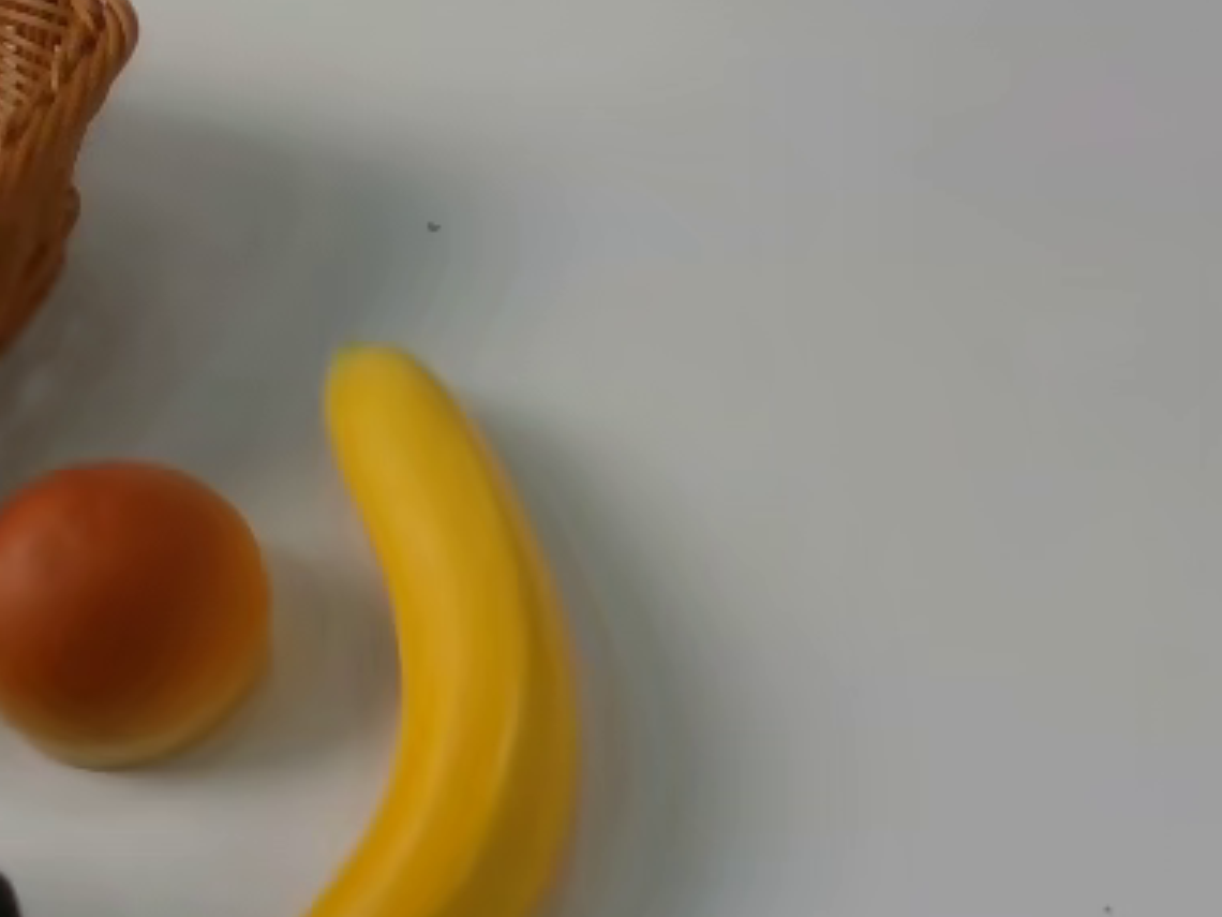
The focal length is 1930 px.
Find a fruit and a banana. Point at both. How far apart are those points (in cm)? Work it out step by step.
Fruit: pixel (117, 616), depth ~ 40.3 cm
Banana: pixel (438, 744), depth ~ 38.5 cm
Offset across the image ~ 7.3 cm
Depth offset = 40.3 - 38.5 = 1.8 cm
Total distance = sqrt(offset across the image**2 + depth offset**2) = sqrt(7.3**2 + 1.8**2) = 7.5 cm
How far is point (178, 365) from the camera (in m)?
0.512
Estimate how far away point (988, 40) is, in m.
0.589
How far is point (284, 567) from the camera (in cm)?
46.5
